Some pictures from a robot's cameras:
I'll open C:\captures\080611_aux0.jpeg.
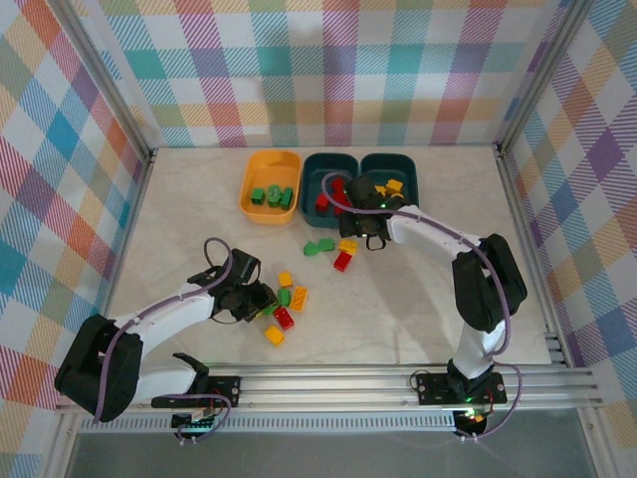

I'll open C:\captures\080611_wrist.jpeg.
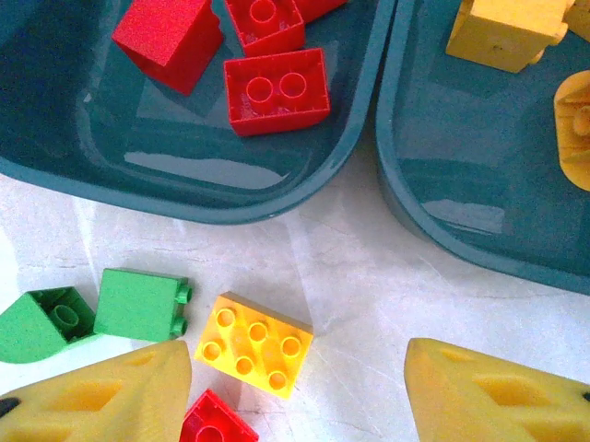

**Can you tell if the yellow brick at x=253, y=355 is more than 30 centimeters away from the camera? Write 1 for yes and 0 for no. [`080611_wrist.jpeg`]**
0

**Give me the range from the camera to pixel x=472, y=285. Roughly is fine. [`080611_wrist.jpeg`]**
18 centimeters

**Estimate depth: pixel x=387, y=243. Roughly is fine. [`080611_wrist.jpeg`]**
18 centimeters

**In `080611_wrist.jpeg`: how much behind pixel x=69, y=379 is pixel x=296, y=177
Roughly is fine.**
12 centimeters

